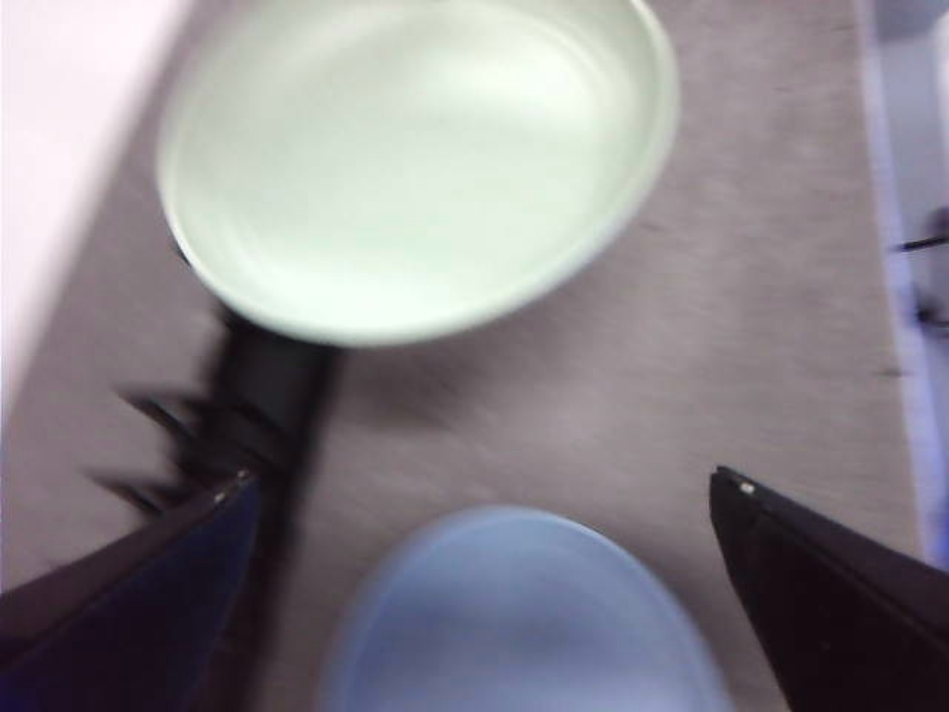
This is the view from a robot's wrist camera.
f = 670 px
<question>how far forward along the gripper's axis is the rack at (245, 417) relative to the finger tips
In cm, please. A rough figure will do. Write numbers in words.</question>
<answer>Twenty-eight centimetres.</answer>
<question>Need to align with the lifted green plate at (417, 165): what's my horizontal and vertical correction? In cm, please. A rough figure will do. Write numbers in words.</question>
<answer>Left by three centimetres, then up by four centimetres.</answer>
<question>What is the two-direction offset between the gripper axis and the blue plate at (519, 614)? In cm, please. A rough figure will do. Write numbers in words.</question>
<answer>Right by two centimetres, then down by eighteen centimetres.</answer>
